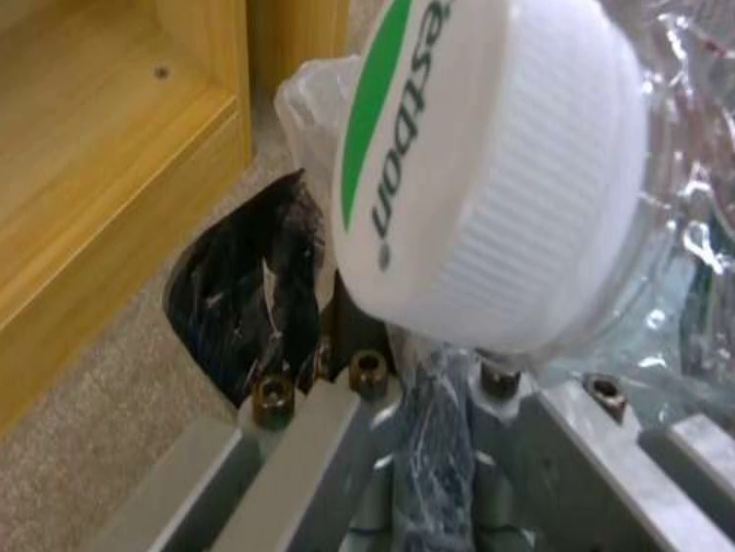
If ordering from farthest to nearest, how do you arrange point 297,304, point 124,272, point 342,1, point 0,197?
1. point 342,1
2. point 124,272
3. point 0,197
4. point 297,304

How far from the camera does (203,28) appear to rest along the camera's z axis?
0.45m

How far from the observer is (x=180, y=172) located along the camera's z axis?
445 mm

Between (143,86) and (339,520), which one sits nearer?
(339,520)

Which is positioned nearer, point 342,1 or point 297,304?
point 297,304

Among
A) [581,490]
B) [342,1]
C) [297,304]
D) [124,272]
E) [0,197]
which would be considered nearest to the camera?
[581,490]

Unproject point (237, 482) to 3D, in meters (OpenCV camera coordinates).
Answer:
(-0.023, 0.027, 0.085)

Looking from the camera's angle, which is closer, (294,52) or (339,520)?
(339,520)

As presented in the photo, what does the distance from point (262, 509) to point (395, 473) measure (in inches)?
1.50

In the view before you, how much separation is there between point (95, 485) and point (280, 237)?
0.35 m

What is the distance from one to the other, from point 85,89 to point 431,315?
1.547 ft

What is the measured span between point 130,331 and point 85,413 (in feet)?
0.22

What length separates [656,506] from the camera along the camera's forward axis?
7.2 centimetres

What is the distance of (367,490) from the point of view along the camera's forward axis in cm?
9.9

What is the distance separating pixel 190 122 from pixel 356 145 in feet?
1.30

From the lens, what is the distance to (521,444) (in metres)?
0.10

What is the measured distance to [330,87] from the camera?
0.466 feet

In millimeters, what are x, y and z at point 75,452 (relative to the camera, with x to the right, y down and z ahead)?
(-250, 113, 404)

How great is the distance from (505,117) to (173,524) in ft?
0.22

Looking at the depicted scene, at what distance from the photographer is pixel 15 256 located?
1.196ft

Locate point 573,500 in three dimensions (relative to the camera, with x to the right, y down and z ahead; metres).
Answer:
(0.036, 0.030, 0.085)

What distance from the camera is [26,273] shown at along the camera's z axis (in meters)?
0.36

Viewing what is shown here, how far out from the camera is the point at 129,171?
0.41m
